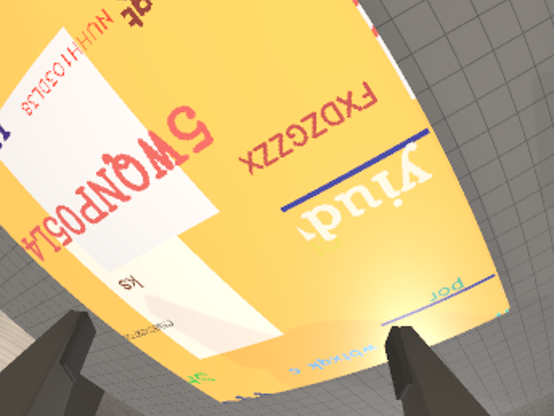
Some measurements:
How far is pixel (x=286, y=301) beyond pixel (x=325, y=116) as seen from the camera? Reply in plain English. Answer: Pixel (x=286, y=301) sits 0.039m further back.
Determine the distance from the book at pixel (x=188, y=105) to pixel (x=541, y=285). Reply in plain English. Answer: It's about 0.148m.
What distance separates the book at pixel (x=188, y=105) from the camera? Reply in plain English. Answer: Maybe 0.085m.
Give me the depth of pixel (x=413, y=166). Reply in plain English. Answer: Estimated at 0.090m.
